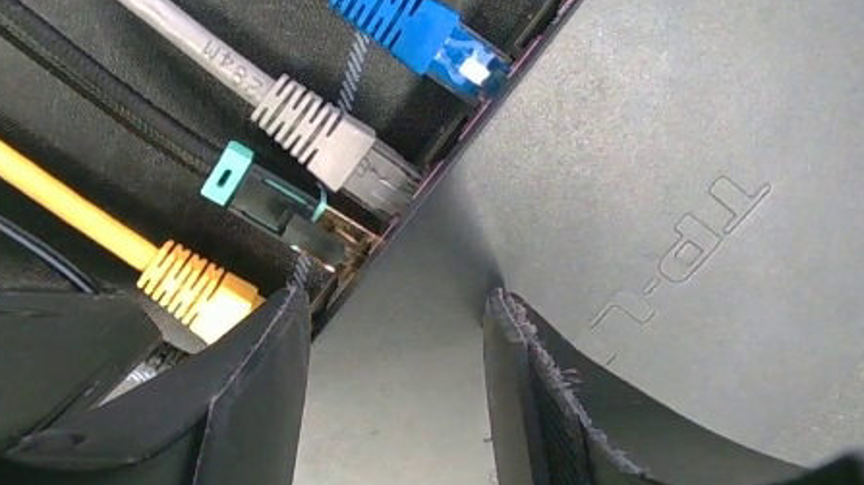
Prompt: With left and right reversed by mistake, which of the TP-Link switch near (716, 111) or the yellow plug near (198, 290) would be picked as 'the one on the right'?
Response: the yellow plug

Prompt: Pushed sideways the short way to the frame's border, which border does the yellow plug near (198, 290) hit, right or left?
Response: left

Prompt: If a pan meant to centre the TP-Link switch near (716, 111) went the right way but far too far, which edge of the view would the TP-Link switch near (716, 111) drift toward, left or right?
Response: left

